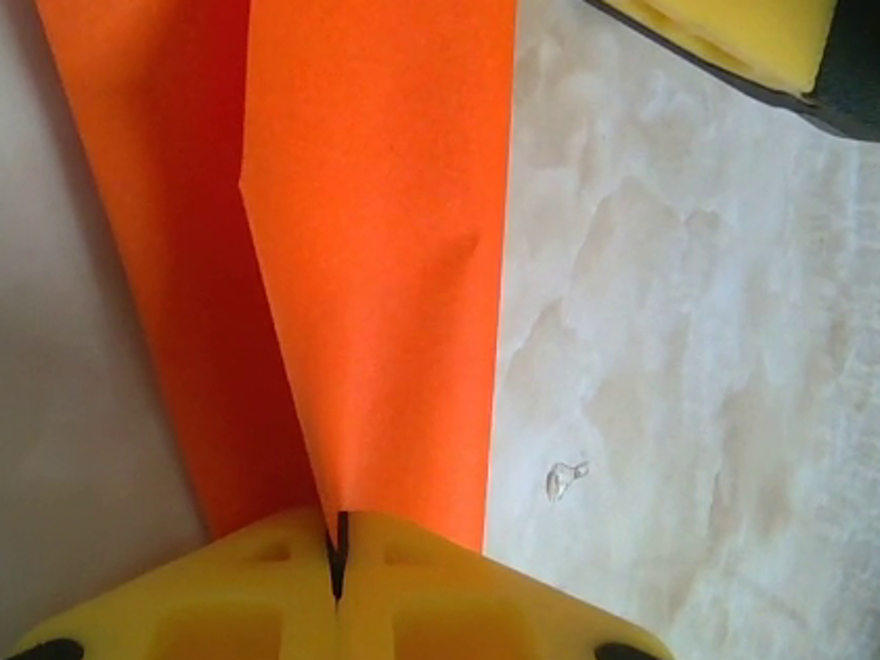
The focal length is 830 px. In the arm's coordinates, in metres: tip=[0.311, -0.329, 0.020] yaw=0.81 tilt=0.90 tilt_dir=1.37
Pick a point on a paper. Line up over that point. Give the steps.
Paper: at (378, 122)
Where the gripper would land: (305, 542)
Offset right in the picture ≈ 0.003 m
Offset up in the picture ≈ 0.049 m
Picture right, in the arm's axes = (cos(yaw), sin(yaw)) = (cos(0.81), sin(0.81)) = (0.689, 0.724)
Picture up, in the arm's axes = (-sin(yaw), cos(yaw)) = (-0.724, 0.689)
Move = offset right * picture right + offset up * picture up = 0.003 * (0.689, 0.724) + 0.049 * (-0.724, 0.689) = (-0.033, 0.036) m
New position = tip + move = (0.311, -0.329) + (-0.033, 0.036) = (0.278, -0.293) m
Length of the move = sqrt((-0.033)^2 + 0.036^2) = 0.049 m
Already lined up (within 0.02 m)? 0.049 >= 0.02, so no
